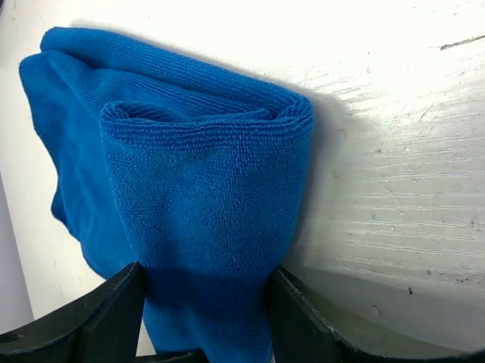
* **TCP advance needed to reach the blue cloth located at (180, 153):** 0.005 m
